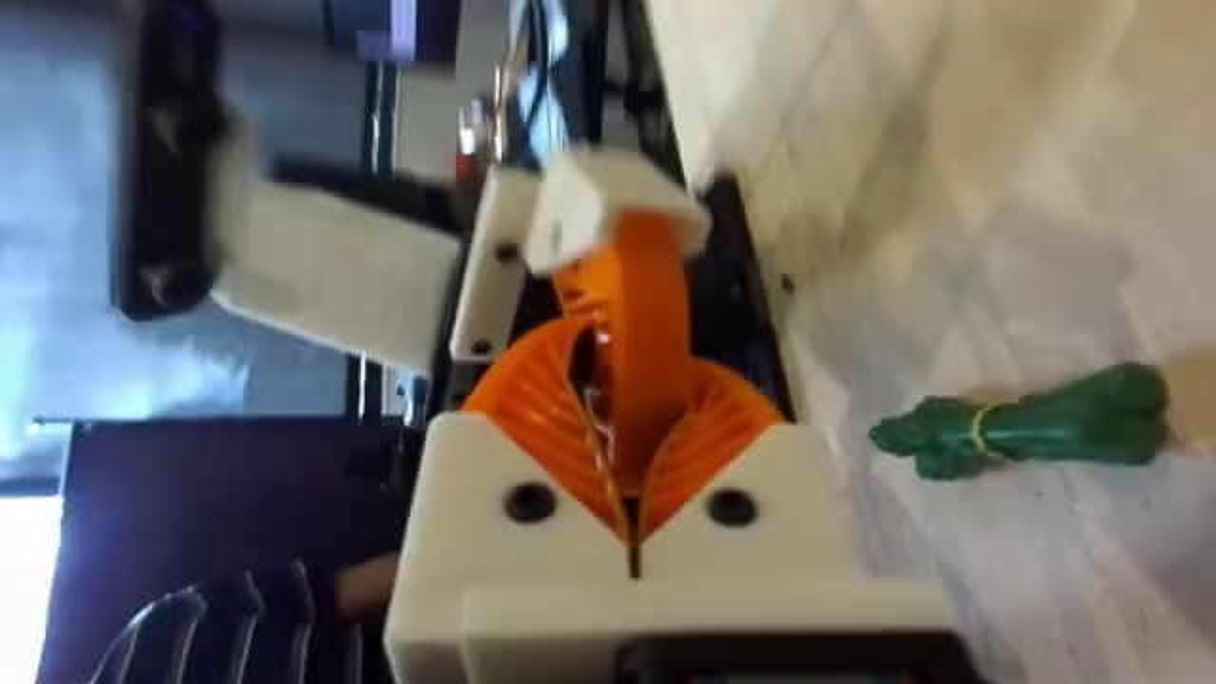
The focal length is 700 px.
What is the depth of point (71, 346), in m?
2.016
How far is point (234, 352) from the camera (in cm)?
217.8
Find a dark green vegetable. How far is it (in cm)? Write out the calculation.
Location: (1026, 428)
Edges: (869, 435), (1166, 411)
Size in the image = sqrt((1166 - 869)^2 + (435 - 411)^2) = 298 px
Physical size: about 9.7 cm
Depth = focal length * physical size / size in the image = 700 * 9.7 / 298 = 22.8 cm
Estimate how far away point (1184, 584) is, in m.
0.195
